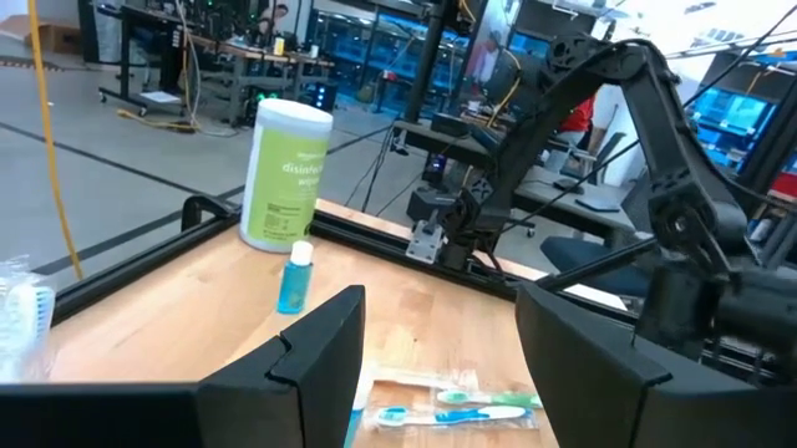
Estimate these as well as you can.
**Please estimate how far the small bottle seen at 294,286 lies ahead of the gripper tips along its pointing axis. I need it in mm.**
327 mm

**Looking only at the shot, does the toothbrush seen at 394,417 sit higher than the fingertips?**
no

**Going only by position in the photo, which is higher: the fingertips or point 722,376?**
the fingertips

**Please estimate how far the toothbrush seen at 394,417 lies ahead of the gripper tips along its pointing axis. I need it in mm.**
205 mm

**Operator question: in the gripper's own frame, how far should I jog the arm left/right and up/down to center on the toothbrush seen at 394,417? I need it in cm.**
1.8 cm left, then 24.9 cm down

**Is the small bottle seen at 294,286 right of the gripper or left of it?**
left

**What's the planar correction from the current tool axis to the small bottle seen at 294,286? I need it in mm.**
138 mm left, then 173 mm down

